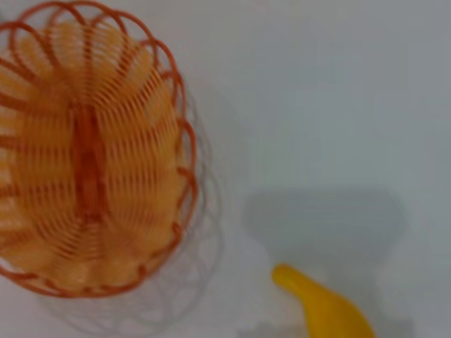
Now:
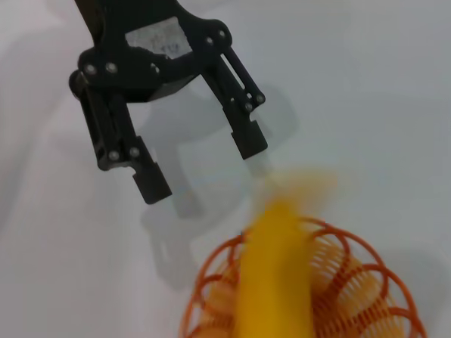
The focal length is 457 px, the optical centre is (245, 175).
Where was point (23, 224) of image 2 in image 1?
out of view
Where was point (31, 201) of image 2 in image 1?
out of view
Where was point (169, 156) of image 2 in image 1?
out of view
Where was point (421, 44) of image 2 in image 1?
out of view
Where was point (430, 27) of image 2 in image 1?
out of view
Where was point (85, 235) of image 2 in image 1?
out of view
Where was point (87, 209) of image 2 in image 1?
out of view
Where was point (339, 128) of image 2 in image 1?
out of view
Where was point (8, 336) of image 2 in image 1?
out of view
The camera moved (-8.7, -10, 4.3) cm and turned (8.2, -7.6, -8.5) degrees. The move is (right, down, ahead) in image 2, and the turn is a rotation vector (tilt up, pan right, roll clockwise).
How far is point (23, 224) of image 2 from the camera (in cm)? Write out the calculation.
Same point in image 1: out of view, so can't triangulate
Estimated depth ≈ 29.4 cm
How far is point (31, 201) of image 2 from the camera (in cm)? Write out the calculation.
Same point in image 1: out of view, so can't triangulate
Estimated depth ≈ 30.2 cm
